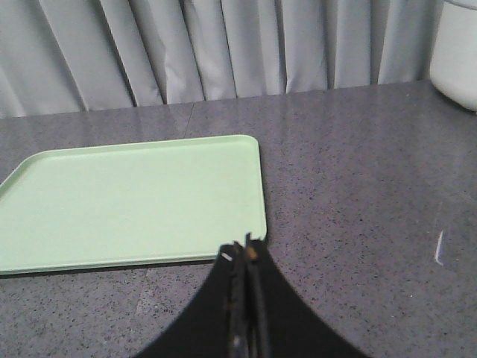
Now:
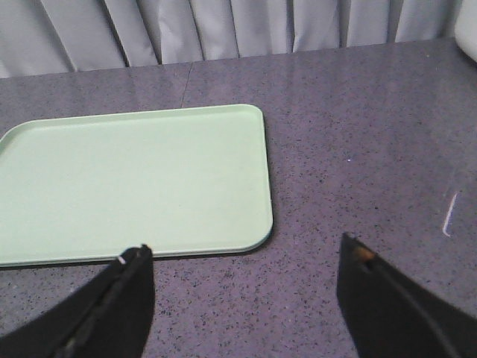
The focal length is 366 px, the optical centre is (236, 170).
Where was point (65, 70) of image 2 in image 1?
[78, 109]
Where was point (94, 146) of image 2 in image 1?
[103, 172]
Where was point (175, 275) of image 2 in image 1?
[177, 279]
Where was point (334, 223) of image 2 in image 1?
[323, 233]
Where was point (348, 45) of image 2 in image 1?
[335, 87]
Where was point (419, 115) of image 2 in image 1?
[399, 143]
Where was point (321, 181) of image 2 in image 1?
[311, 198]
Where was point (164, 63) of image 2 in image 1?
[168, 102]
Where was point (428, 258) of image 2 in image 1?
[407, 260]
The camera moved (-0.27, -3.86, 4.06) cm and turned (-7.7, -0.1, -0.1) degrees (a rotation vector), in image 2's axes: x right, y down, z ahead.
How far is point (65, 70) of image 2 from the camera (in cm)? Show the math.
Match in image 1: (78, 109)
Lens distortion: small
Corrected for the turn = (78, 109) rotated by (7.7, 0.1, 0.1) degrees = (74, 57)
Parallax in y = 57 - 70 = -13 px
Pixels from centre = 57 - 170 = -113 px
Depth = (focal length · move down - pixels from centre · move ahead) / parallax = (366 · (-3.86) - (-113) · 4.06) / (-13) = (-1412.76 - (-458.78)) / (-13) = -953.98 / (-13) = 73.4 cm
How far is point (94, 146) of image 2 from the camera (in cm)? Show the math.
Match in image 1: (103, 172)
Lens distortion: small
Corrected for the turn = (103, 172) rotated by (7.7, 0.1, 0.1) degrees = (103, 122)
Parallax in y = 122 - 146 = -24 px
Pixels from centre = 122 - 170 = -48 px
Depth = (focal length · move down - pixels from centre · move ahead) / parallax = (366 · (-3.86) - (-48) · 4.06) / (-24) = (-1412.76 - (-194.88)) / (-24) = -1217.88 / (-24) = 50.7 cm
